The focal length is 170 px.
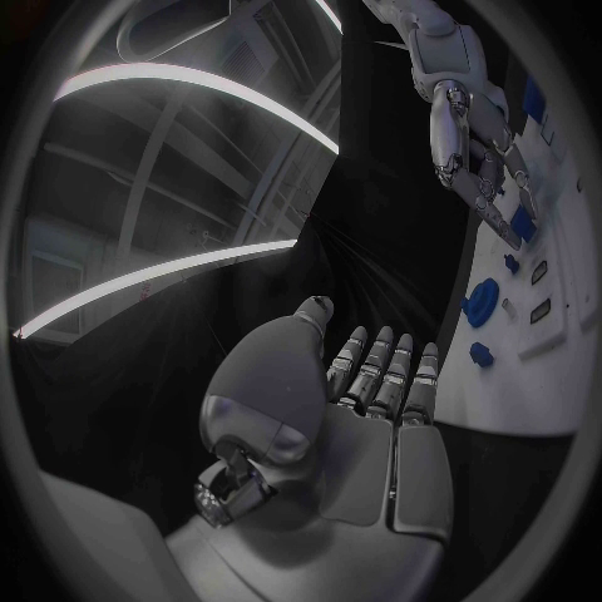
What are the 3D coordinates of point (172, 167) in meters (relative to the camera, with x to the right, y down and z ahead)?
(-1.467, -1.206, 1.357)

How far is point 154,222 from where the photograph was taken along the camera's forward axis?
156.9cm

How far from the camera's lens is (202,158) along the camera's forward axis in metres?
1.575

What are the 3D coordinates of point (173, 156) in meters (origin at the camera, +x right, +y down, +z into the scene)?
(-1.422, -1.279, 1.293)

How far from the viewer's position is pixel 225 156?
178.2cm

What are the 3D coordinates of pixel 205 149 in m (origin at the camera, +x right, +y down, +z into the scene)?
(-1.175, -1.451, 1.538)

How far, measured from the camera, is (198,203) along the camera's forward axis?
6.152 ft

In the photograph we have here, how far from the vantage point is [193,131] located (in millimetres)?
1303

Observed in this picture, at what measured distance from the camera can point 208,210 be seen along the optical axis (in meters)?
2.033

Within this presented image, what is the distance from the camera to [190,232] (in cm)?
202.1

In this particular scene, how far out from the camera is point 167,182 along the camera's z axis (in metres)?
1.402

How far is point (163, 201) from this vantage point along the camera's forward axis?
4.986 ft
